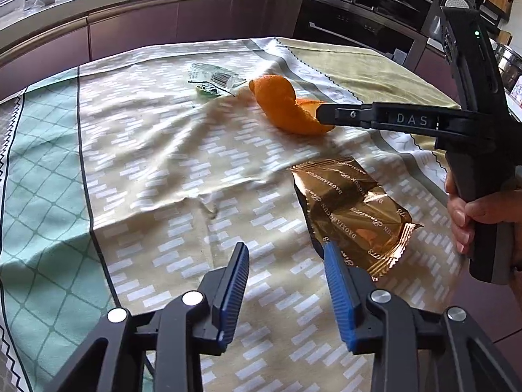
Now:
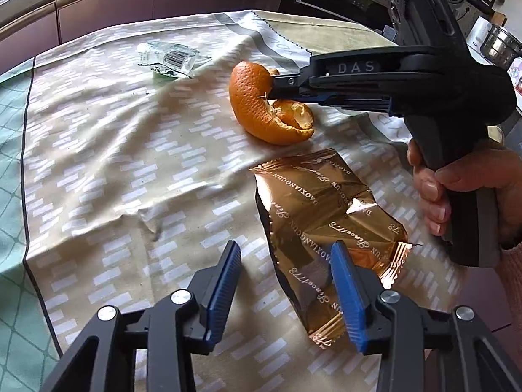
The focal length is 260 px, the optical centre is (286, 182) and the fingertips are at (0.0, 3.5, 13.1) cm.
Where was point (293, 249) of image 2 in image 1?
[325, 223]
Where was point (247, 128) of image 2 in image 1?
[278, 132]
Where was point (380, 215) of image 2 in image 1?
[390, 203]
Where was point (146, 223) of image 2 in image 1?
[206, 205]
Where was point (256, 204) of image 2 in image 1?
[295, 192]
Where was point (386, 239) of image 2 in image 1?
[395, 220]
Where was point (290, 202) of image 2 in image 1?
[322, 190]
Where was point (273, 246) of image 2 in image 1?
[310, 220]
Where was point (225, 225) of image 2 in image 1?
[269, 210]
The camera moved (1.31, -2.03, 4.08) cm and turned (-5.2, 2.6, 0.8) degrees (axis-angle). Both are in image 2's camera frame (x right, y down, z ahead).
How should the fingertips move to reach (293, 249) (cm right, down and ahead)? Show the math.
Match in image 1: (325, 223)
Lens distortion: small
With the camera's turn undone = (325, 223) rotated by (5.2, -2.6, -0.8) degrees = (313, 198)
Parallax in y = 198 - 249 = -51 px
Pixels from centre = 198 - 182 = 16 px
Depth = (focal length * move down - pixels from centre * move ahead) / parallax = (260 * (-2.03) - 16 * 4.08) / (-51) = (-527.8 - 65.28) / (-51) = -593.08 / (-51) = 11.6 cm
Right of the camera = (x - centre x) * depth / focal length = (293 - 286) * 11.6 / 260 = 0.3 cm
Down from the camera = (y - centre y) * depth / focal length = (249 - 182) * 11.6 / 260 = 3.0 cm
Offset = (right, down, depth) - fingertips = (0.3, 3.0, 11.6) - (0.0, 3.5, 13.1) = (0.3, -0.5, -1.5) cm
Between the fingers? yes
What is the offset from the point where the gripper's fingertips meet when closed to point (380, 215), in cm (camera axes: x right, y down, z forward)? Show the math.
Match in image 1: (390, 203)
Lens distortion: small
With the camera's turn undone = (390, 203) rotated by (5.2, -2.6, -0.8) degrees = (376, 178)
Parallax in y = 178 - 215 = -37 px
Pixels from centre = 178 - 182 = -4 px
Depth = (focal length * move down - pixels from centre * move ahead) / parallax = (260 * (-2.03) - (-4) * 4.08) / (-37) = (-527.8 - (-16.32)) / (-37) = -511.48 / (-37) = 13.8 cm
Right of the camera: about 5.3 cm
Down from the camera: about 1.8 cm
Offset = (right, down, depth) - fingertips = (5.3, 1.8, 13.8) - (0.0, 3.5, 13.1) = (5.3, -1.7, 0.7) cm
Between the fingers? no
